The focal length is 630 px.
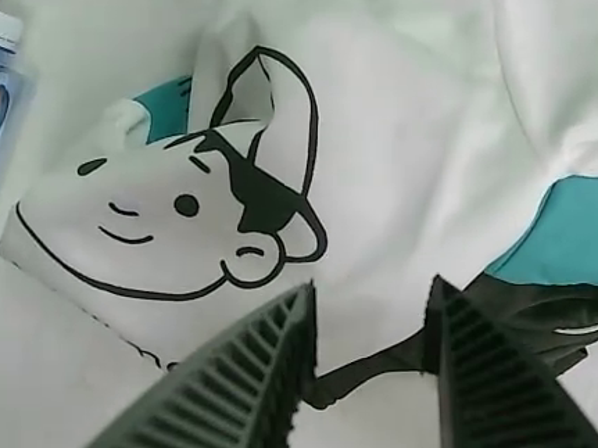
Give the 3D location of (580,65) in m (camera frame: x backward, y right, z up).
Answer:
(-0.215, 0.101, 0.057)

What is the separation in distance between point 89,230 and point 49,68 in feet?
0.577

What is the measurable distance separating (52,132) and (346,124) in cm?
22.5

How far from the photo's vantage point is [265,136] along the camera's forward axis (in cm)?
20.9

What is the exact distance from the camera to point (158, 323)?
0.836ft

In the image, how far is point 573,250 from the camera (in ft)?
0.682

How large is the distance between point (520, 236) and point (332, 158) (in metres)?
0.069

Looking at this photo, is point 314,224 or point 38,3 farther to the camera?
point 38,3

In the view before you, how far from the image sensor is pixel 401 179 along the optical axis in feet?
0.695

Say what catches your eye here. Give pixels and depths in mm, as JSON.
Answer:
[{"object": "white shirt", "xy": [434, 103], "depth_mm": 216}]

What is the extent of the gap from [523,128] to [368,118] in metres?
0.054

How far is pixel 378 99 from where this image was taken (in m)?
0.216

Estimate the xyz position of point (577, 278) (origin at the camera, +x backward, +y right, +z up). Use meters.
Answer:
(-0.212, 0.097, -0.019)

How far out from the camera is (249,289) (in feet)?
0.772

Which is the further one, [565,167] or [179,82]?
[179,82]

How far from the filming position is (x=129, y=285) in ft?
0.823

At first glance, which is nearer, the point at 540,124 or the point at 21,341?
the point at 540,124

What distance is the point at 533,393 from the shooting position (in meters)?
0.094
